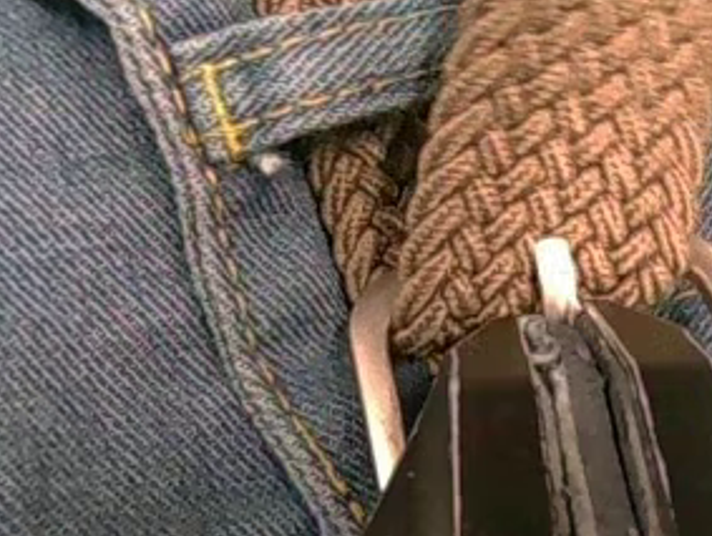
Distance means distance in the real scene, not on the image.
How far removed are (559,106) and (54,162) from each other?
0.062 meters

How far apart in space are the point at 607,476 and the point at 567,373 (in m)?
0.014

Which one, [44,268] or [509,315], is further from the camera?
[44,268]

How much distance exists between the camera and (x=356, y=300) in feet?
0.363

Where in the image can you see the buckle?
[552,298]

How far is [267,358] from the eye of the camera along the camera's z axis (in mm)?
110

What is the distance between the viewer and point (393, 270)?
10.8cm

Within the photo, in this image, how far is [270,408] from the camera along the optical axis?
10.7cm

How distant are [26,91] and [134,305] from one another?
34 mm

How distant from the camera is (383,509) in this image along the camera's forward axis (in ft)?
0.218

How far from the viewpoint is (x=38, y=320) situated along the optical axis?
0.117 metres

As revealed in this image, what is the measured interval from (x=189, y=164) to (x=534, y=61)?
1.60 inches

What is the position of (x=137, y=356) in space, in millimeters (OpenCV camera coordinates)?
(-23, 10, 113)

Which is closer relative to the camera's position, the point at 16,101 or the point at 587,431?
the point at 587,431

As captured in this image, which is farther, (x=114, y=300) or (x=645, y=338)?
(x=114, y=300)

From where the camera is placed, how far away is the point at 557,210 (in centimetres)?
9.7

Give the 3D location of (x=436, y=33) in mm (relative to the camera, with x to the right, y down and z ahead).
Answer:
(9, -27, 116)

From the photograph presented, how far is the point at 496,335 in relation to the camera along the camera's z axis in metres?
0.085
